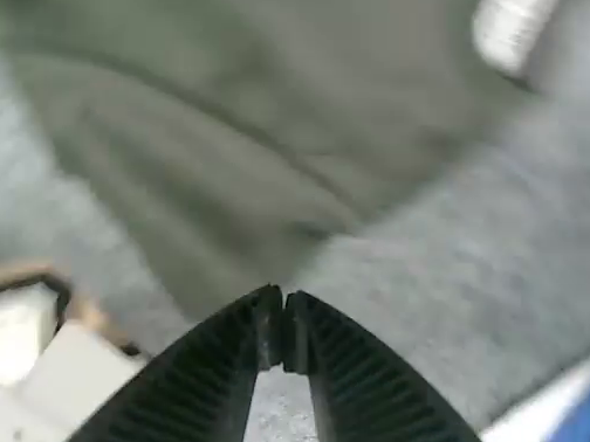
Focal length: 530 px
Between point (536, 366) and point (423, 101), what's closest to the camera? point (423, 101)
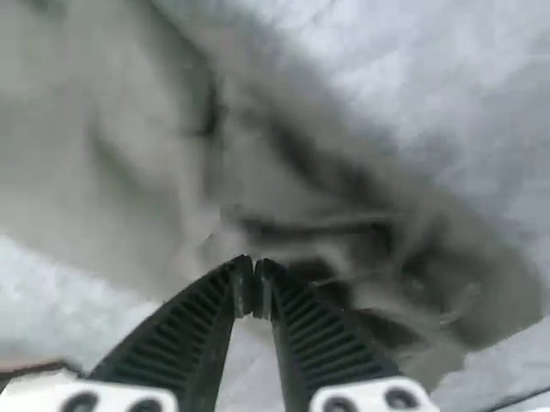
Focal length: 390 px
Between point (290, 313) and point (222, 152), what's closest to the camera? point (290, 313)
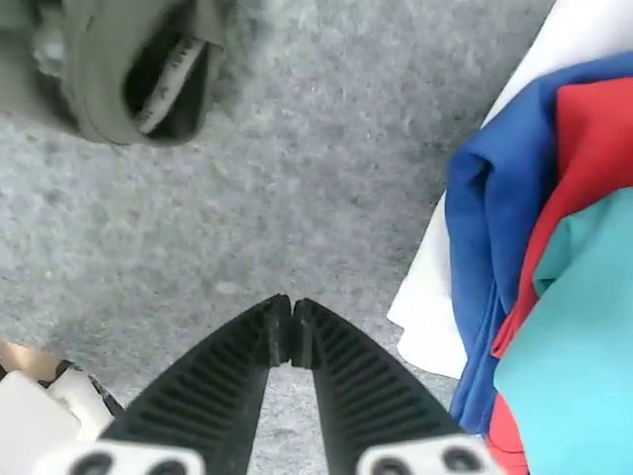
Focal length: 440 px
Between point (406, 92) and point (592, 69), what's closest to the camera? point (592, 69)
